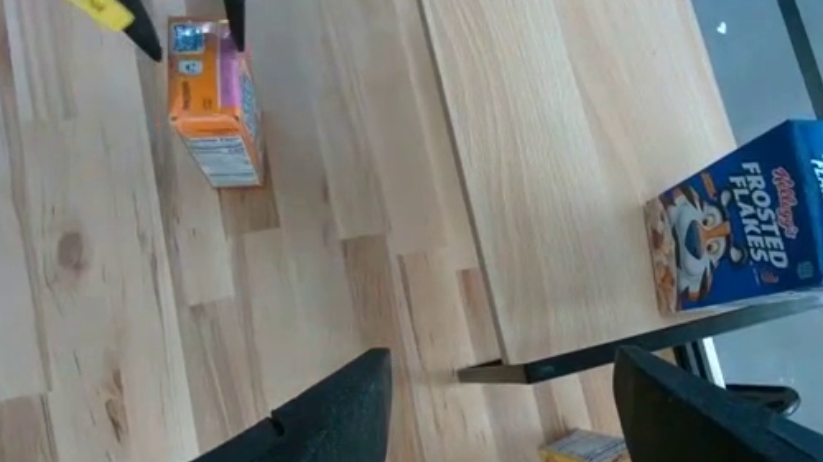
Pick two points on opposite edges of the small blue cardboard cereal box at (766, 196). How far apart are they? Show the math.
True size ≈ 7.3 cm
Edges: (758, 137), (781, 293)
Size in the image = √((781 - 758)² + (293 - 137)²) = 158 px
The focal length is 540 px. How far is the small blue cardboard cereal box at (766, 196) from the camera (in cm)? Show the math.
Depth = focal length · true size / size in the image = 540 · 7.3 / 158 = 24.9 cm
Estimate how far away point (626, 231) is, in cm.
33.7
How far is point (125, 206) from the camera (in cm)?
41.5
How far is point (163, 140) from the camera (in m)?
0.43
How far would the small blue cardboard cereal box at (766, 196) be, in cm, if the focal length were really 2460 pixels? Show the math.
Depth = focal length · true size / size in the image = 2460 · 7.3 / 158 = 113.7 cm
